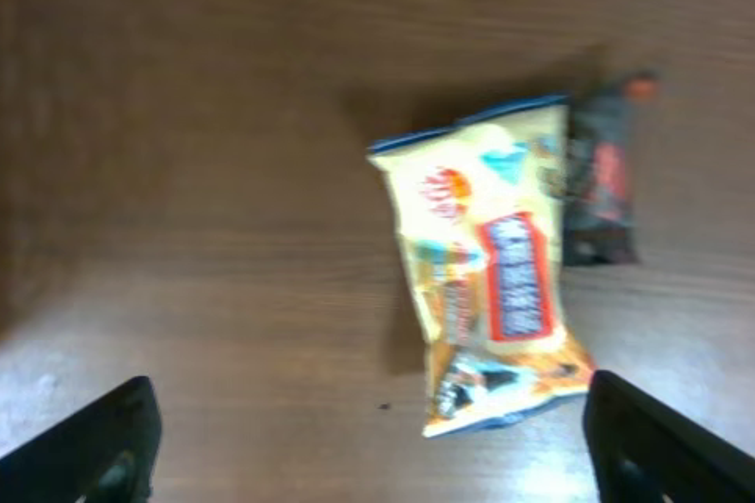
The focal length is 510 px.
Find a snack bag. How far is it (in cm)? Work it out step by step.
Position in the image: (473, 173)
Edges: (465, 120), (523, 415)
Apparent size = sqrt((523 - 465)^2 + (415 - 120)^2) = 301 px
True size: about 20.7 cm
Depth = focal length * true size / apparent size = 510 * 20.7 / 301 = 35.1 cm
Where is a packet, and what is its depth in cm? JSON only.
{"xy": [599, 187], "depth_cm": 33.3}
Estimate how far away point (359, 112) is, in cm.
35.0
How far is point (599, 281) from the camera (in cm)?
38.4
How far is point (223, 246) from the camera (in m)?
0.360
